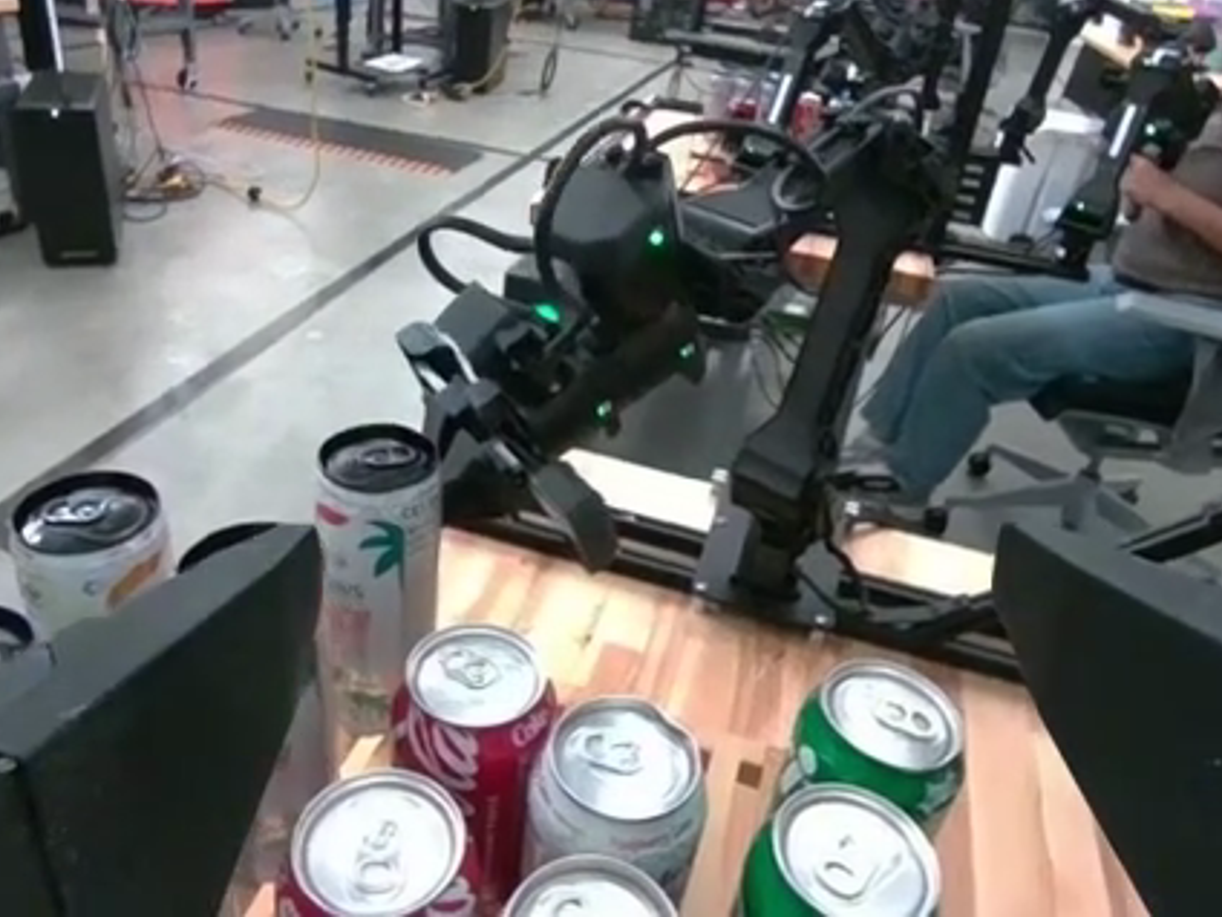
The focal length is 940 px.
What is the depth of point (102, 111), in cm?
342.8
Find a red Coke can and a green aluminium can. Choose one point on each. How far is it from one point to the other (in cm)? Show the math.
Red Coke can: at (476, 699), depth ≈ 35.0 cm
Green aluminium can: at (843, 855), depth ≈ 30.7 cm
Gap across the image ≈ 13.1 cm
Depth gap = 35.0 - 30.7 = 4.3 cm
Distance = sqrt(gap across the image^2 + depth gap^2) = sqrt(13.1^2 + 4.3^2) = 13.8 cm
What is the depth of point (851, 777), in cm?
34.7
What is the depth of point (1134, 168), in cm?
175.5
